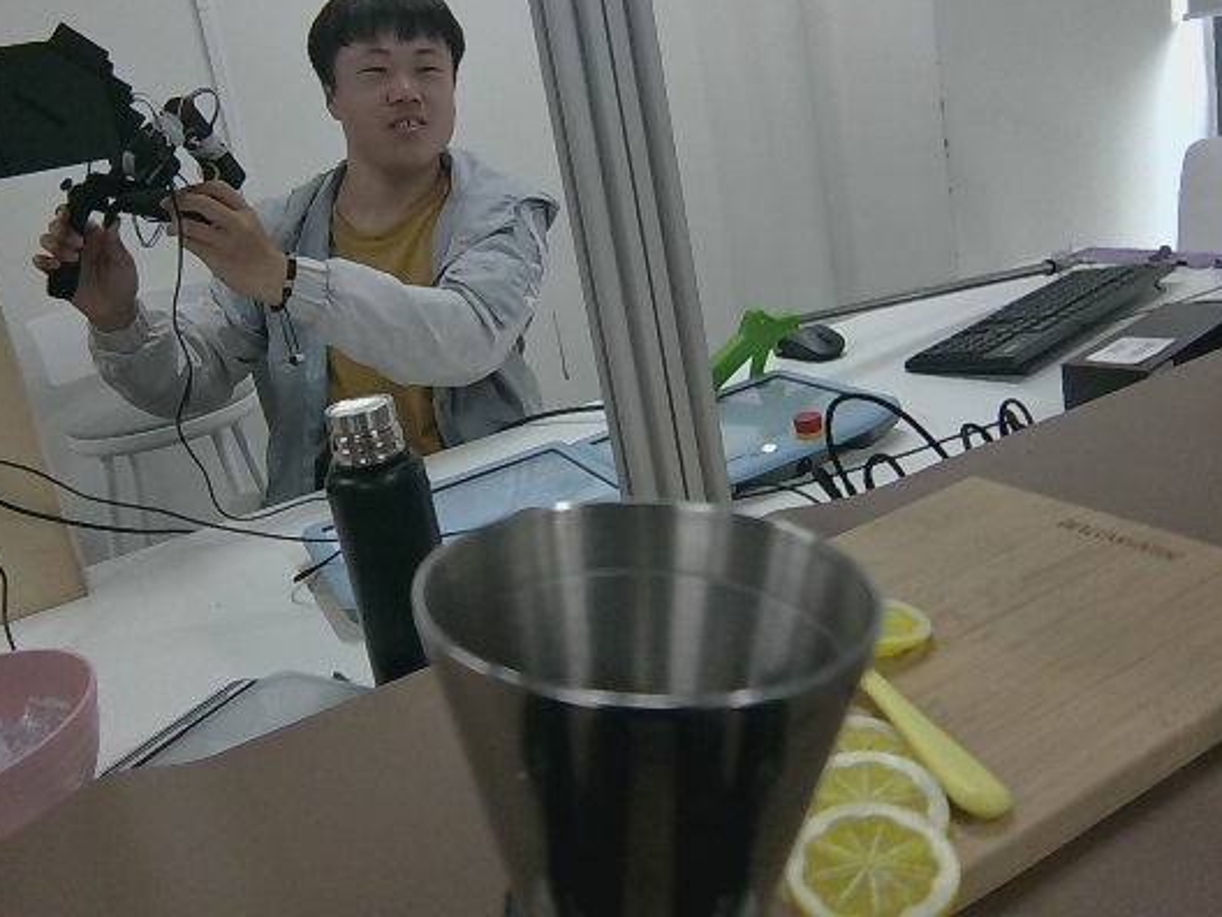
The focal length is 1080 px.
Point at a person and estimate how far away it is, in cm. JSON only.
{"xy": [383, 302], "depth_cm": 123.8}
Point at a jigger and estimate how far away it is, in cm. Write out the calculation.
Location: (646, 721)
Edge pixels: (447, 708), (848, 708)
Span in pixels = 848 - 447 = 401 px
Real span ≈ 5.9 cm
Distance = focal length × real span / span in pixels = 1080 × 5.9 / 401 = 15.9 cm
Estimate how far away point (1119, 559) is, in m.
0.558
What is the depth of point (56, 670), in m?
0.745
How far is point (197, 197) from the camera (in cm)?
109.6
